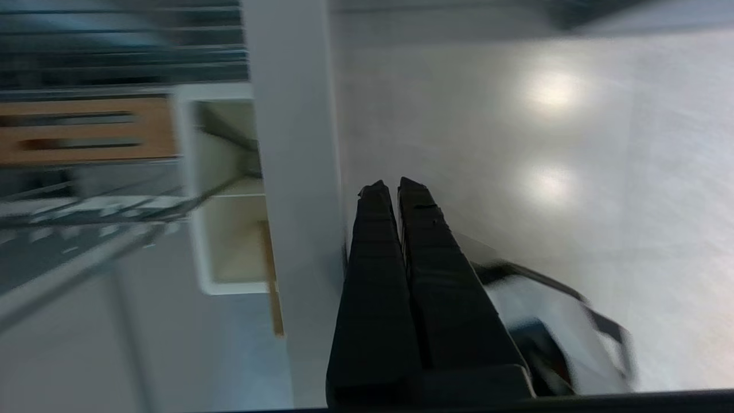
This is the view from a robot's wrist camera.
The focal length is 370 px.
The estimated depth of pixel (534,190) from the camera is 0.84 m.
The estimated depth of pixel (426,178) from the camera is 0.82 m.
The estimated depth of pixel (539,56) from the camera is 0.76 m.
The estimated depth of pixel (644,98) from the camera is 0.79 m.
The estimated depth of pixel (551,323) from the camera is 0.69 m.
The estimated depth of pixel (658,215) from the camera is 0.88 m.
